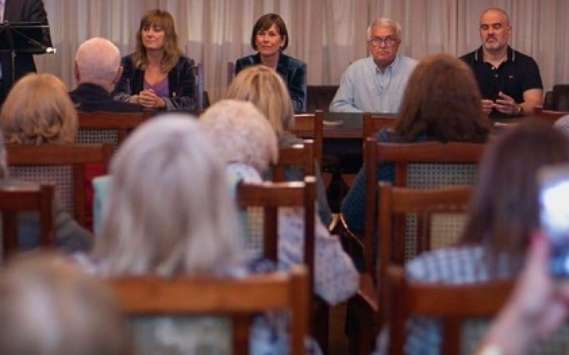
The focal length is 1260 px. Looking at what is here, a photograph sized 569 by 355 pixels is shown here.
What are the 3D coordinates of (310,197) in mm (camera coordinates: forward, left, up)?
(3183, -65, -51)

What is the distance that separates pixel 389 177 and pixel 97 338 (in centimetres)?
288

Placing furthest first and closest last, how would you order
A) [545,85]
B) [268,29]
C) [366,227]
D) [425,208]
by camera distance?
[545,85], [268,29], [366,227], [425,208]

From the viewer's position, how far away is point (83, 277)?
1.45 meters

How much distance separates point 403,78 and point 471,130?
2781mm

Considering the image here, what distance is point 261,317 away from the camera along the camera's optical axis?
2417 mm

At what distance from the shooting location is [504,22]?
6.63 m

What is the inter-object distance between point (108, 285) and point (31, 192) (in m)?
0.97

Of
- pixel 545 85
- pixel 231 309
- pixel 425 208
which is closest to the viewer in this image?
pixel 231 309

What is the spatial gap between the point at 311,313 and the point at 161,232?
1.44 m

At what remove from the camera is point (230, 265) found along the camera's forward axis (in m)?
2.18

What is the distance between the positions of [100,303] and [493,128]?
3682mm

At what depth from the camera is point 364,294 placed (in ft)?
12.1

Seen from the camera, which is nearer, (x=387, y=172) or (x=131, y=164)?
(x=131, y=164)

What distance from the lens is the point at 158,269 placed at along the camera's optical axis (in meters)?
2.13

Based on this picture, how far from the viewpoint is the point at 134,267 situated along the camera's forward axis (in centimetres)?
214

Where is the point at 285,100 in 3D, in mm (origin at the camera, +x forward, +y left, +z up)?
(4204, -5, 257)

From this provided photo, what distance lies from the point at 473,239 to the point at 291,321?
428 mm

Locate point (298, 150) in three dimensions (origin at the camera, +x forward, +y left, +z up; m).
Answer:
(3.81, -0.04, 0.08)

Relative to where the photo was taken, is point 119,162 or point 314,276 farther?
point 314,276

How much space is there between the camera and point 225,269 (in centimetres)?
218

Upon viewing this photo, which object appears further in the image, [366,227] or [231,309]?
[366,227]

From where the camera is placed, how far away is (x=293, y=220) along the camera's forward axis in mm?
3397
